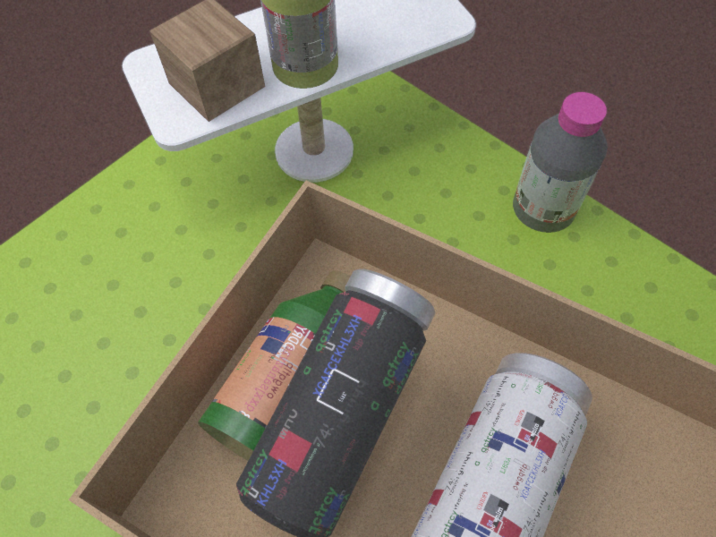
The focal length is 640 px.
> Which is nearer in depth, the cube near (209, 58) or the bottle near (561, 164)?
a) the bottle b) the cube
b
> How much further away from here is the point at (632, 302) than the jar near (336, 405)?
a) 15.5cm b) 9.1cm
a
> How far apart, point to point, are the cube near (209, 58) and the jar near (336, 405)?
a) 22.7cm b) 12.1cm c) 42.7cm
a
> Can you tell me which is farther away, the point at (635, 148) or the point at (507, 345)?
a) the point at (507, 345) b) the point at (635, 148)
b
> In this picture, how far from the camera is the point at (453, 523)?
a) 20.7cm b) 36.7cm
b
